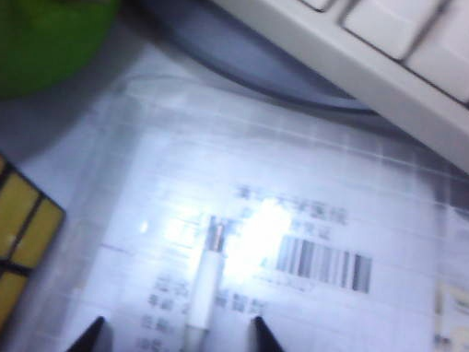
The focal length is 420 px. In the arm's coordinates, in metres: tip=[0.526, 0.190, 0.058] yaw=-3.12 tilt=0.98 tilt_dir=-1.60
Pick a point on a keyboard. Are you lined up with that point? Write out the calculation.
Keyboard: pixel (401, 20)
Spot straight below the gripper: (180, 325)
Gap right in the image: about 0.053 m
Gap up in the image: about 0.073 m
Image right, in the arm's axes = (cos(yaw), sin(yaw)) = (cos(-3.12), sin(-3.12)) = (-1.000, -0.022)
Image up, in the arm's axes = (-sin(yaw), cos(yaw)) = (0.022, -1.000)
Move = gap right * image right + gap up * image up = 0.053 * (-1.000, -0.022) + 0.073 * (0.022, -1.000) = (-0.051, -0.074) m
Target = tip + move = (0.526, 0.190) + (-0.051, -0.074) = (0.475, 0.116) m
Length of the move = sqrt((-0.051)^2 + (-0.074)^2) = 0.090 m
Lined up (within 0.02 m)? 0.090 >= 0.02, so no
